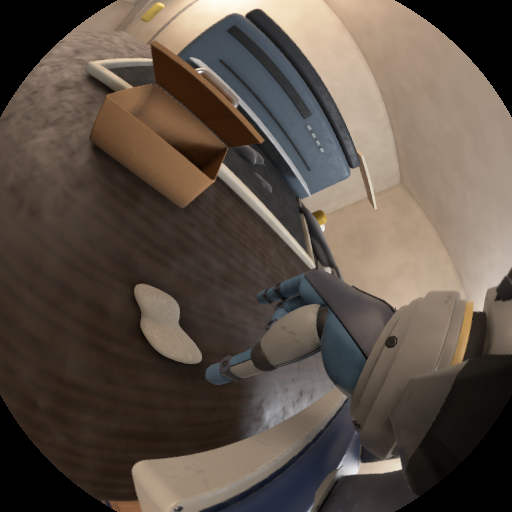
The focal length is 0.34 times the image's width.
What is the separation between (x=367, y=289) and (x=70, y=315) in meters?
2.826

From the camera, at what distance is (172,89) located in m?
0.194

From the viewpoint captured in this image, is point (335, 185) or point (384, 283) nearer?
point (384, 283)

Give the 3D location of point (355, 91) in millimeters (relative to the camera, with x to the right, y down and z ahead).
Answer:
(1346, -2226, 1339)

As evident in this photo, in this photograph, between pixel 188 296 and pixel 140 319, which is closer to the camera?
pixel 140 319

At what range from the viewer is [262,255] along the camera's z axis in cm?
49.0

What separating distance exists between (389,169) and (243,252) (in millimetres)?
3443

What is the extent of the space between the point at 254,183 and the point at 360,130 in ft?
8.506

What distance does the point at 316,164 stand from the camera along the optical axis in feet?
2.876

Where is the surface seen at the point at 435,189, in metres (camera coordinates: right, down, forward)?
(2.400, -0.889, 1.333)

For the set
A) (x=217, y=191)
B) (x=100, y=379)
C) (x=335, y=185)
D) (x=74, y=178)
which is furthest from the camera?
(x=335, y=185)

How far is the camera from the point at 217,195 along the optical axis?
409mm

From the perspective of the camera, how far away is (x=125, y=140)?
17.1 centimetres

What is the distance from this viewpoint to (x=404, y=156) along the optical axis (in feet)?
5.801

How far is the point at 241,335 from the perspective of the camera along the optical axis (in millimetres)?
316

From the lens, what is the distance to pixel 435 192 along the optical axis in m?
1.362

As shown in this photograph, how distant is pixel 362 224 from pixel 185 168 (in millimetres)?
3219

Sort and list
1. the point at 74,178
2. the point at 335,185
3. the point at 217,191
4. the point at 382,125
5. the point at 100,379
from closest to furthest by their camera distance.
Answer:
the point at 100,379, the point at 74,178, the point at 217,191, the point at 382,125, the point at 335,185

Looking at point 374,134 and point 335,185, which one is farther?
point 335,185

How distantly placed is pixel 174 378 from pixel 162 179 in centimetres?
30.1

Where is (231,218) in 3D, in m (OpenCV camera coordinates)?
(-0.061, -0.093, 0.426)

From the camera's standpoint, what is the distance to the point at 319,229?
103.0 cm

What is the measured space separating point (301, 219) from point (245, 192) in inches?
22.85
